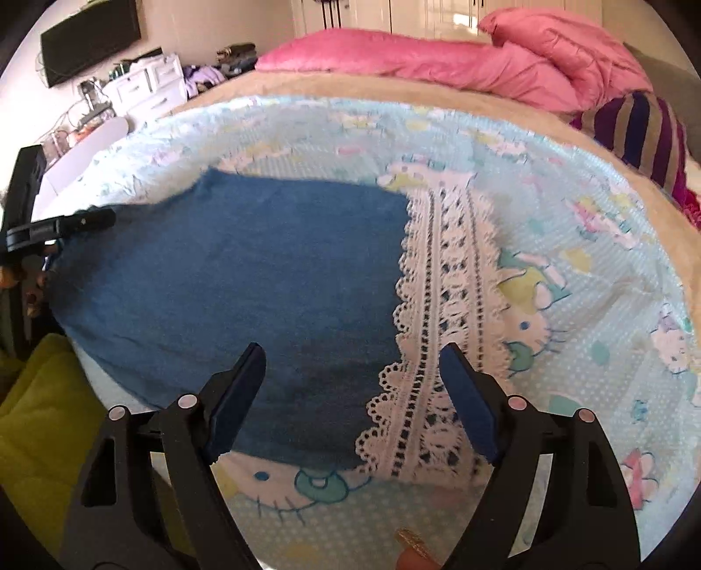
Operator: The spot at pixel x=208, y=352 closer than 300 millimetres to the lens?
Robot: Yes
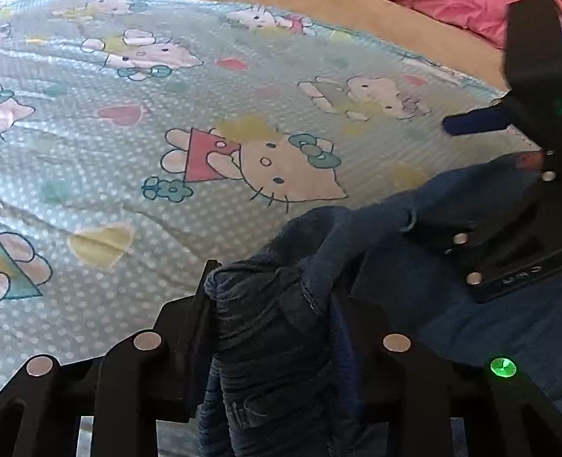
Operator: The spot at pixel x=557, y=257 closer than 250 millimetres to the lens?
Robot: Yes
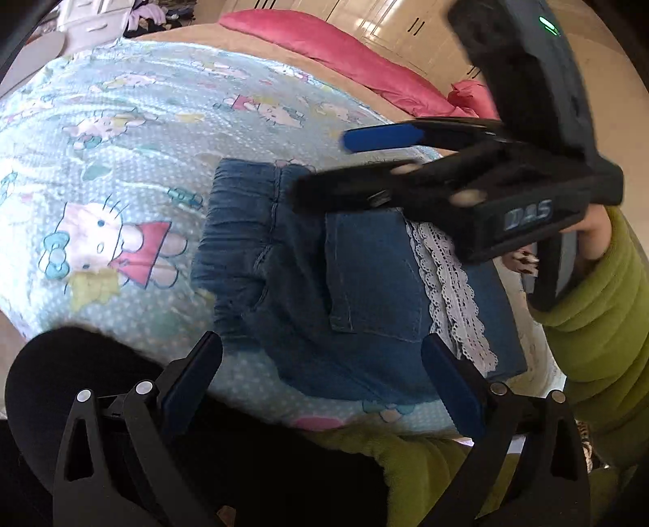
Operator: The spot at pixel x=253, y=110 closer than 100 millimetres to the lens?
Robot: No
